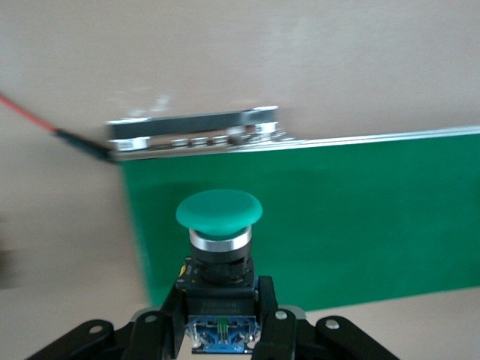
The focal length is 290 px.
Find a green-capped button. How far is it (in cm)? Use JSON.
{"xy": [215, 213], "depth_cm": 12.9}
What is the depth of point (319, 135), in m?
0.28
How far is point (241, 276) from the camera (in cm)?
13.5
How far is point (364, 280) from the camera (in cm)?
25.0
